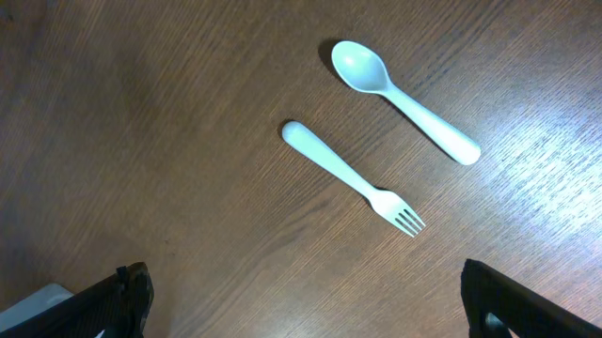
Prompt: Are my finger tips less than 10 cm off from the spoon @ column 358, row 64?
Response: no

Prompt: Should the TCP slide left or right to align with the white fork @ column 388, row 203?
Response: right

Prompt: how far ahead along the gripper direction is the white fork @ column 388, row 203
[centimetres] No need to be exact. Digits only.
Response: 18

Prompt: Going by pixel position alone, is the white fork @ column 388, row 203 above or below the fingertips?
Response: above

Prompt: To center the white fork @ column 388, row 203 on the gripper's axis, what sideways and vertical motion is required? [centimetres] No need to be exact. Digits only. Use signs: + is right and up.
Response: [8, -8]

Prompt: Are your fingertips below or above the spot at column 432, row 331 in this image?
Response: above

